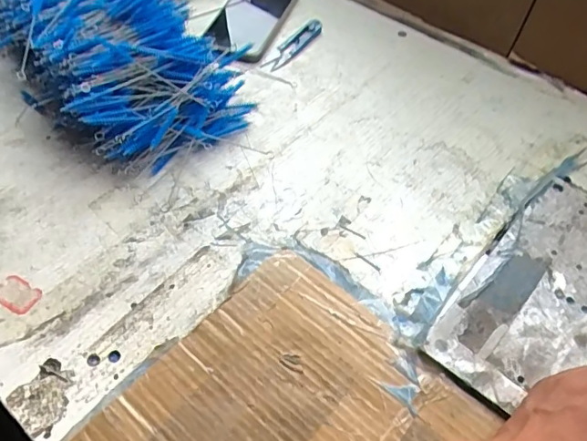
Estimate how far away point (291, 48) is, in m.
0.601
